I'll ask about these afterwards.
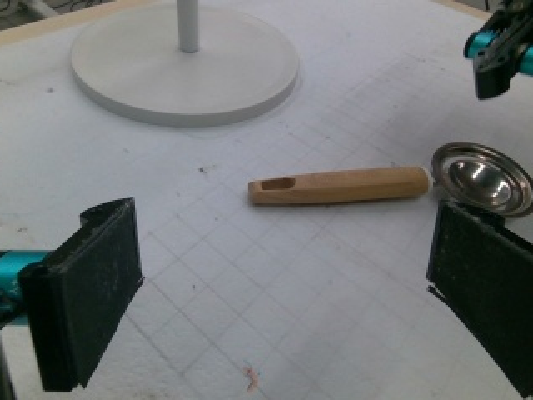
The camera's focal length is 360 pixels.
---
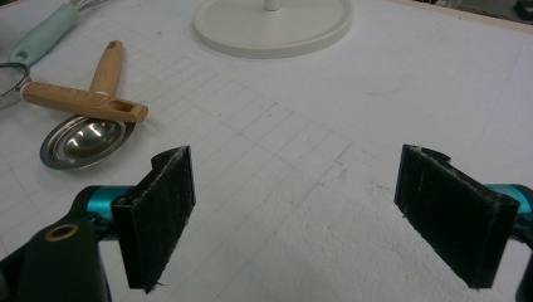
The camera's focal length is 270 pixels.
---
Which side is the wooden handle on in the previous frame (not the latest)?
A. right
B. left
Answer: A. right
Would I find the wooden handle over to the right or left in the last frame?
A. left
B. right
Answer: A. left
